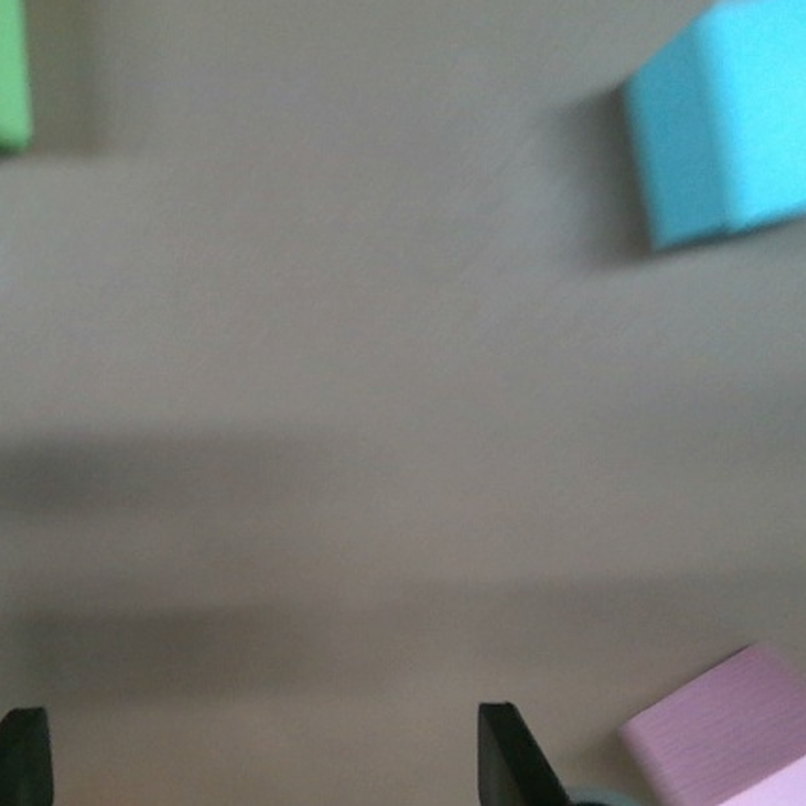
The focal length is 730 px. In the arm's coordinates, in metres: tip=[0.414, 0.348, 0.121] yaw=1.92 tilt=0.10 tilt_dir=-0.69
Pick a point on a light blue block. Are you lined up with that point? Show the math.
Light blue block: at (771, 117)
Where the gripper would land: (311, 550)
Gap right in the image: about 0.130 m
Gap up in the image: about 0.141 m
Image right, in the arm's axes = (cos(yaw), sin(yaw)) = (cos(1.92), sin(1.92)) = (-0.342, 0.940)
Image up, in the arm's axes = (-sin(yaw), cos(yaw)) = (-0.940, -0.342)
Move = gap right * image right + gap up * image up = 0.130 * (-0.342, 0.940) + 0.141 * (-0.940, -0.342) = (-0.177, 0.074) m
New position = tip + move = (0.414, 0.348) + (-0.177, 0.074) = (0.237, 0.422) m
Length of the move = sqrt((-0.177)^2 + 0.074^2) = 0.192 m
Lined up (within 0.02 m)? 0.192 >= 0.02, so no
